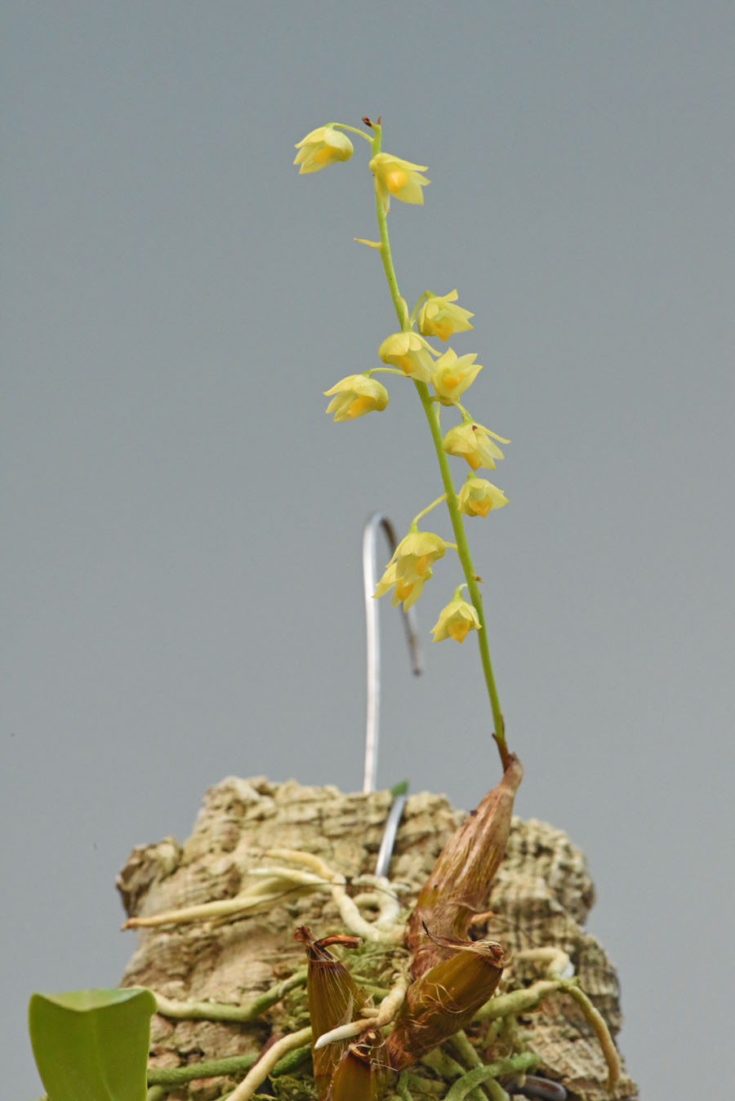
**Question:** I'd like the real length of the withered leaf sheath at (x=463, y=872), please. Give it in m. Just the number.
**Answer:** 0.035

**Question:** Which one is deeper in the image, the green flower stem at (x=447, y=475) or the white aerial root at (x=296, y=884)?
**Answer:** white aerial root

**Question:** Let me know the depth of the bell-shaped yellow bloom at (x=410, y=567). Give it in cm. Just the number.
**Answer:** 22.4

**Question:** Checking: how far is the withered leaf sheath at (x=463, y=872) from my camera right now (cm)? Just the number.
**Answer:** 22.9

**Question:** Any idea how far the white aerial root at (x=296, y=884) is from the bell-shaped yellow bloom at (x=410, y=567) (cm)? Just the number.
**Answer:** 6.6

